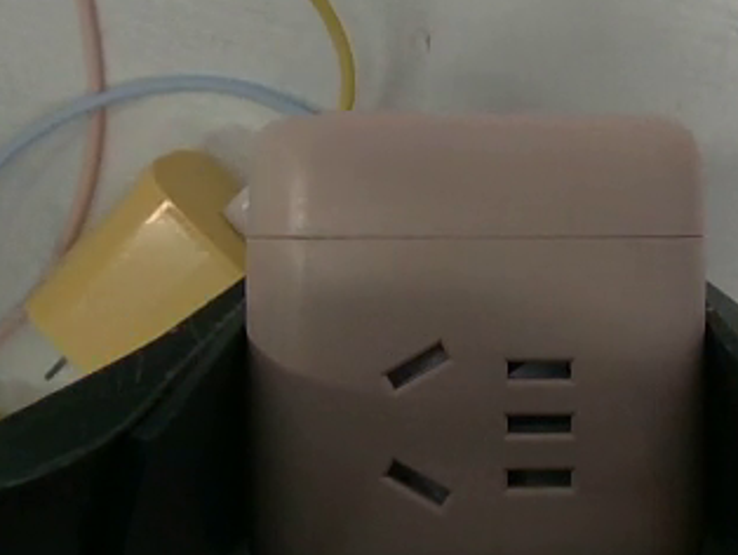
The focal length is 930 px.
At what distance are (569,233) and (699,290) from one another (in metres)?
0.019

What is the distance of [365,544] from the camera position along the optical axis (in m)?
0.113

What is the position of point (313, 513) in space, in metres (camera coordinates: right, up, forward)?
(-0.006, -0.028, 0.114)

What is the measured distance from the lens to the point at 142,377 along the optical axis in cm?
10.3

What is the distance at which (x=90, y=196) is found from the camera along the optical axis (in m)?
0.216

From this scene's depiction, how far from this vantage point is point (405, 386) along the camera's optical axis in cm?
11.1

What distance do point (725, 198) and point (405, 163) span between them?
105 millimetres

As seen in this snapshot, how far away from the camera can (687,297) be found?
0.108 meters

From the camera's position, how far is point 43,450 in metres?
0.083

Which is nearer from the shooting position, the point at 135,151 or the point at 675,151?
the point at 675,151

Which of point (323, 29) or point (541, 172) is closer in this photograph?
point (541, 172)

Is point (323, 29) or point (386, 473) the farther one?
point (323, 29)

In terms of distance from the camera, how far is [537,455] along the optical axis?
4.31 inches

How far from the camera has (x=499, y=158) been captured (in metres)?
0.107

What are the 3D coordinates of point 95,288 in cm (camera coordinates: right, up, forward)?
(-5.4, -0.2, 19.2)

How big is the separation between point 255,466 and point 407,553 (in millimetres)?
22
